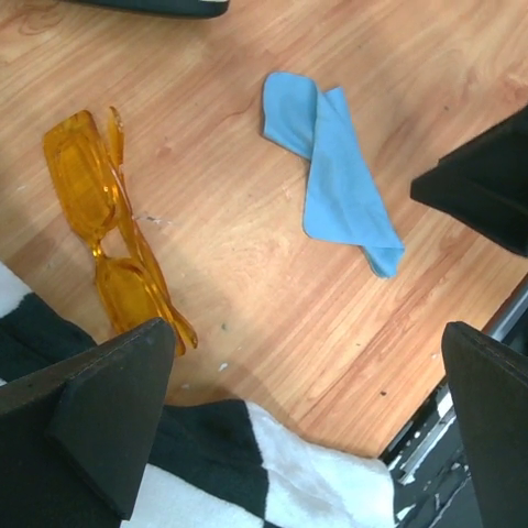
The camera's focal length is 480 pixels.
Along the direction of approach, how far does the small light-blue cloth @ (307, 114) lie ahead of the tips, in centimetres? 20.5 centimeters
